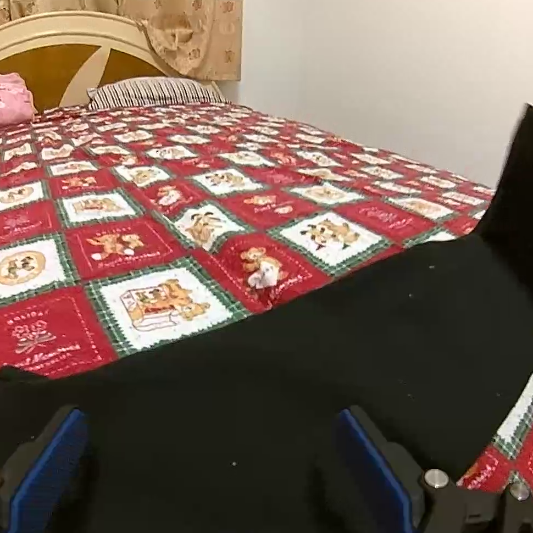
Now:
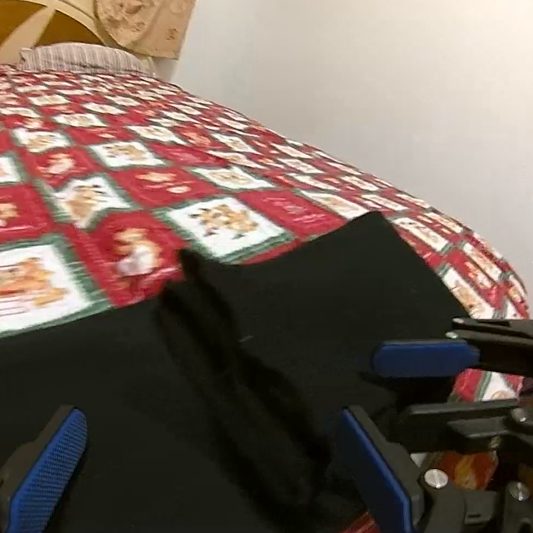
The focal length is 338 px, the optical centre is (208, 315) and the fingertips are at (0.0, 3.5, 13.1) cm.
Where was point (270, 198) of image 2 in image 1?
[364, 208]
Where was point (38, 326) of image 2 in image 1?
[190, 335]
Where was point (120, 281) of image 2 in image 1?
[252, 294]
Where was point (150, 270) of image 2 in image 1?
[276, 282]
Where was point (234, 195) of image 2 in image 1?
[333, 210]
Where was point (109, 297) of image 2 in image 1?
[246, 307]
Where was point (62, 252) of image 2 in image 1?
[195, 273]
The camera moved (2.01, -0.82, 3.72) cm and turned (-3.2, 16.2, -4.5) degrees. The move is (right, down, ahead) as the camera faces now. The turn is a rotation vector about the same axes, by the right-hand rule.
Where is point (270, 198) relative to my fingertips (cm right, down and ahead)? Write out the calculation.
Match in image 1: (364, 208)
Lens distortion: too large to triangulate
Estimated depth: about 33.2 cm
Right of the camera: about 6.4 cm
Down from the camera: about -12.2 cm
From the fingertips = (right, down, depth) - fingertips = (6.4, -12.2, 33.2) - (0.0, 3.5, 13.1) = (6.4, -15.7, 20.1) cm
Between the fingers? no
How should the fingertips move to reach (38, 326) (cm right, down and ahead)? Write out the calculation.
Match in image 1: (190, 335)
Lens distortion: too large to triangulate
Estimated depth: about 16.4 cm
Right of the camera: about -9.1 cm
Down from the camera: about 0.6 cm
From the fingertips = (right, down, depth) - fingertips = (-9.1, 0.6, 16.4) - (0.0, 3.5, 13.1) = (-9.1, -2.9, 3.3) cm
Between the fingers? no
